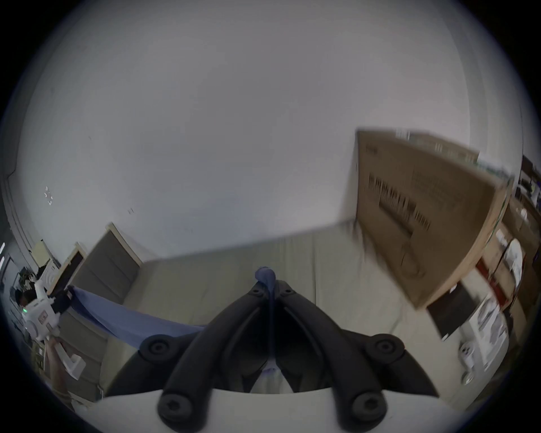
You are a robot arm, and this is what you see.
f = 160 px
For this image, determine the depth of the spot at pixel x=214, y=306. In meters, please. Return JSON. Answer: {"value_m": 0.569}
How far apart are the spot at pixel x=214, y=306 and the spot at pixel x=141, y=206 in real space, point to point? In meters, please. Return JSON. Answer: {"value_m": 0.656}
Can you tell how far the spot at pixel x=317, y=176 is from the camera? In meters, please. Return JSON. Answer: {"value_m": 0.690}
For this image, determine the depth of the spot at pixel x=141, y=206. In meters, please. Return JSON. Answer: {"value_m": 0.698}
